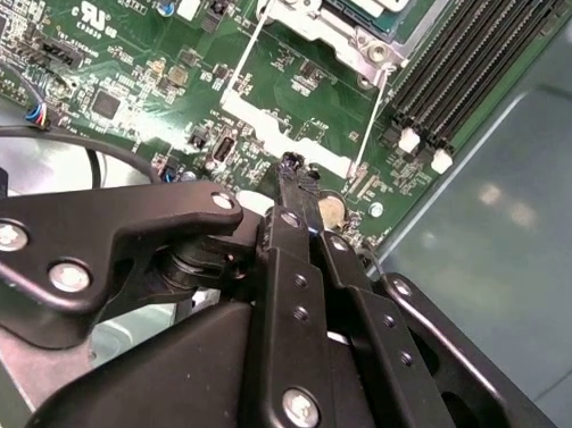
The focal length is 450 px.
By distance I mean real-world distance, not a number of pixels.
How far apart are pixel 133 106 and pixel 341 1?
0.105m

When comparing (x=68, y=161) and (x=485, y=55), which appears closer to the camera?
(x=485, y=55)

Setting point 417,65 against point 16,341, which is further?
point 417,65

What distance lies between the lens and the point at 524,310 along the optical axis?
16.1cm

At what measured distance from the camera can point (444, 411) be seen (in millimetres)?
80

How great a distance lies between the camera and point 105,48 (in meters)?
0.196

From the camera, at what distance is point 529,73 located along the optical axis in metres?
0.218

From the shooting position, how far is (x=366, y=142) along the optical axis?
0.748ft

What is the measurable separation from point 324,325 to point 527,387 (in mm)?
97

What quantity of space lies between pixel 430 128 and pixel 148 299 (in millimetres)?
169

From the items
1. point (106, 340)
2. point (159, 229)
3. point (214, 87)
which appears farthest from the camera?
point (214, 87)

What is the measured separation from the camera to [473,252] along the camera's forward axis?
0.643 ft

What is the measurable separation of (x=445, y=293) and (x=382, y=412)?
13.1 cm

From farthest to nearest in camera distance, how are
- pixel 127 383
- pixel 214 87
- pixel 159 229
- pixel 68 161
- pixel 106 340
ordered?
pixel 68 161, pixel 214 87, pixel 106 340, pixel 159 229, pixel 127 383

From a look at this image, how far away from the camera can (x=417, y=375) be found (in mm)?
85

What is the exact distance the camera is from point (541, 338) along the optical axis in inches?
5.90

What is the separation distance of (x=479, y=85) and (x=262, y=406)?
0.661 ft

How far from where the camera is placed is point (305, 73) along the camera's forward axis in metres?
0.209

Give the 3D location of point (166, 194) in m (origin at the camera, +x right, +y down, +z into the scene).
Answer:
(-0.028, -0.004, 0.103)

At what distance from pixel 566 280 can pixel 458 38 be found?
117 millimetres

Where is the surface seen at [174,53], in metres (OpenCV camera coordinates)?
(-0.051, -0.073, 0.201)

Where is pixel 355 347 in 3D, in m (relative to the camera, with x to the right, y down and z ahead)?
(0.014, 0.028, 0.094)

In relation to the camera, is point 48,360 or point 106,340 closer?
point 48,360
